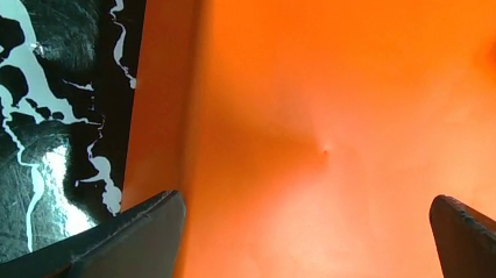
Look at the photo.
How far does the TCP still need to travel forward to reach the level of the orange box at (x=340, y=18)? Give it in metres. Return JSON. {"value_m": 0.065}
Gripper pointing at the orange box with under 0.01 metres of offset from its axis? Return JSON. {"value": false}
